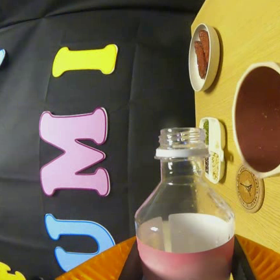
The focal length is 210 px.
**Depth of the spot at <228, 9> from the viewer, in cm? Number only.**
42.2

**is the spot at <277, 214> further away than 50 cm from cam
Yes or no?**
No.

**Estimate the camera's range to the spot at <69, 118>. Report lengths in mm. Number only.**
825

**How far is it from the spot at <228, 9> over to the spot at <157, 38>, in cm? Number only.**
47.6

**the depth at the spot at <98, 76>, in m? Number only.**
0.846

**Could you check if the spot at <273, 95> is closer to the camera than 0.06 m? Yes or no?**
No.

